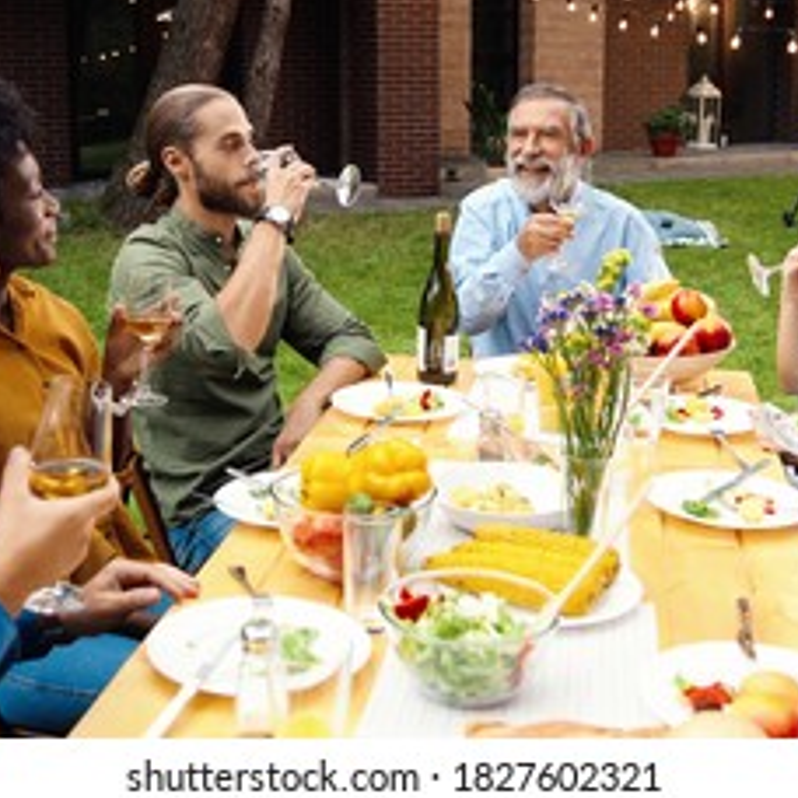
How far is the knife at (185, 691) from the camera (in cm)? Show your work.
Opposite edges: (231, 631), (151, 739)
Physical span parallel to the image plane ≈ 17.2 cm
Span in pixels = sqrt((231 - 151)^2 + (739 - 631)^2) = 134 px
Focal length ≈ 1310 px
Distance = focal length * physical span / span in pixels = 1310 * 17.2 / 134 = 168.1 cm
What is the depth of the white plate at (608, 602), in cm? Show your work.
Opposite edges: (561, 627), (631, 569)
Physical span parallel to the image plane ≈ 14.1 cm
Span in pixels = sqrt((631 - 561)^2 + (627 - 569)^2) = 91 px
Distance = focal length * physical span / span in pixels = 1310 * 14.1 / 91 = 203.0 cm
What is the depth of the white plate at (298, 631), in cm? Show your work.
Opposite edges: (141, 647), (370, 647)
Physical span parallel to the image plane ≈ 32.7 cm
Span in pixels = 370 - 141 = 229 px
Distance = focal length * physical span / span in pixels = 1310 * 32.7 / 229 = 187.1 cm
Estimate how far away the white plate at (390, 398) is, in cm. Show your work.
Opposite edges: (333, 395), (465, 409)
Physical span parallel to the image plane ≈ 33.5 cm
Span in pixels = sqrt((465 - 333)^2 + (409 - 395)^2) = 133 px
Distance = focal length * physical span / span in pixels = 1310 * 33.5 / 133 = 330.0 cm
